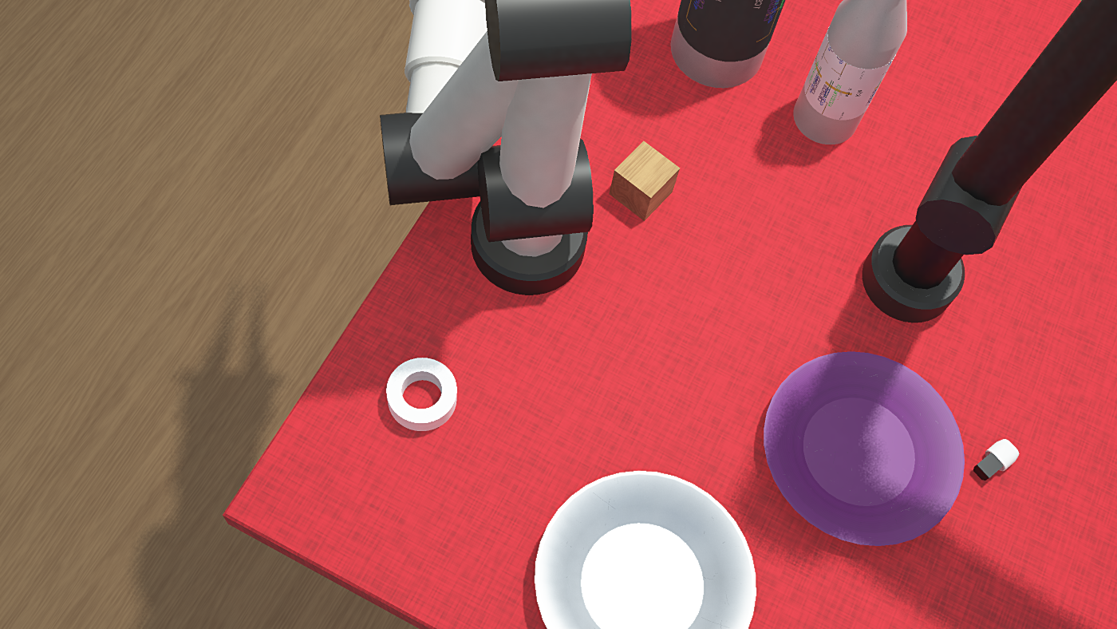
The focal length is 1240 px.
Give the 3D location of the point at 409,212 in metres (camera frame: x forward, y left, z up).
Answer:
(1.861, 0.224, 0.153)

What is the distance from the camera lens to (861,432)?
1.01 metres

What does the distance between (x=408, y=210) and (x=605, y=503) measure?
39.10 inches

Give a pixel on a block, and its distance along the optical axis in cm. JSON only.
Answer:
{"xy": [644, 180], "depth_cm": 104.8}

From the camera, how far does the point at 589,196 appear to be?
0.94m

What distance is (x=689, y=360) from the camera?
3.364 feet

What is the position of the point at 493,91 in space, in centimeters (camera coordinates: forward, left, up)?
(82.9, 4.4, 14.9)

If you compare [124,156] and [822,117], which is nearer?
[822,117]

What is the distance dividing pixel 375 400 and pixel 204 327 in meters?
0.85

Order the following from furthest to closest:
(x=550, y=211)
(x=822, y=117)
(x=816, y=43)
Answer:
(x=816, y=43)
(x=822, y=117)
(x=550, y=211)

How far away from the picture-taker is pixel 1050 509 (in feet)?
3.26

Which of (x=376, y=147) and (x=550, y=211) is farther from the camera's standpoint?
(x=376, y=147)

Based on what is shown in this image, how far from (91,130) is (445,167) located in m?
1.12

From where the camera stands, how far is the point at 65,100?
6.225 ft

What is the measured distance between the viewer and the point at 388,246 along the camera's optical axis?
72.24 inches

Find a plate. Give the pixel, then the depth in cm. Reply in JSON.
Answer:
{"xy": [864, 449], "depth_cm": 100.0}

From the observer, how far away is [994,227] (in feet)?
2.97

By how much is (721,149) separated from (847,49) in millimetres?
154

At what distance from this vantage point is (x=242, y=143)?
1889 millimetres
